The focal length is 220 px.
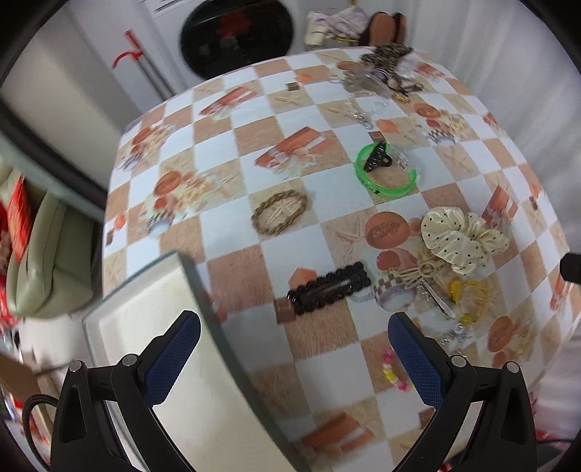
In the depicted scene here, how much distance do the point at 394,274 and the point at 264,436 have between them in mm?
221

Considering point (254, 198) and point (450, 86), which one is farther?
point (450, 86)

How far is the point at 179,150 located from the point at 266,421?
0.38m

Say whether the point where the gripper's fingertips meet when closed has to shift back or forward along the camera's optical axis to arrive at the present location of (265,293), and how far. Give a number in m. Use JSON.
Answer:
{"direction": "forward", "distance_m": 0.091}

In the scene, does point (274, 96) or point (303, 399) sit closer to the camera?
point (303, 399)

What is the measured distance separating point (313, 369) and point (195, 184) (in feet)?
0.88

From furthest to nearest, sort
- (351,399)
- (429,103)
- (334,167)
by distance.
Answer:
(429,103), (334,167), (351,399)

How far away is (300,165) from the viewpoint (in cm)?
26.1

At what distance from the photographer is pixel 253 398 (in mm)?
174

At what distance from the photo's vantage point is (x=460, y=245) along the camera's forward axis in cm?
17.5

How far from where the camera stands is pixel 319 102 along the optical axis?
0.962 feet

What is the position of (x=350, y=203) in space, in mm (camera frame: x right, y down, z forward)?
(64, -49, 239)

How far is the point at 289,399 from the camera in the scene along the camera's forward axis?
187mm

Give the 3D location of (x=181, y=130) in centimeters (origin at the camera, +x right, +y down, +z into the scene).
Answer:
(-19.3, -20.2, 31.3)

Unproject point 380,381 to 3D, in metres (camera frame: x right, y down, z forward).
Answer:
(0.086, 0.133, 0.181)

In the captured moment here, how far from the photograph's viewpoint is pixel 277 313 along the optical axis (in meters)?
0.21

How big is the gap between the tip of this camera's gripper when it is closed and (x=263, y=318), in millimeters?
96

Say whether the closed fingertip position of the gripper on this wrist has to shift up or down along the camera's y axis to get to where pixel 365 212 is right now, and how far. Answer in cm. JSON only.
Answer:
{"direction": "up", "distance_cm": 7.4}

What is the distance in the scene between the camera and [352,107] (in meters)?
0.28

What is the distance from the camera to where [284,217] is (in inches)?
9.57

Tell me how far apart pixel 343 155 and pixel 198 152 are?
207mm

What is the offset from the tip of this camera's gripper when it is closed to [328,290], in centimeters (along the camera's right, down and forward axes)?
(3.4, 0.6, 8.1)

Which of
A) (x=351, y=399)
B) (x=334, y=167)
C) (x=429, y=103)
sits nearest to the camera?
(x=351, y=399)

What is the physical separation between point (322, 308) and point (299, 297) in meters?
0.03

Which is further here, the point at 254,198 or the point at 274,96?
the point at 274,96

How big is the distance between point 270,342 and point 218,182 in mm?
203

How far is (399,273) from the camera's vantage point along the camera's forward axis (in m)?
0.21
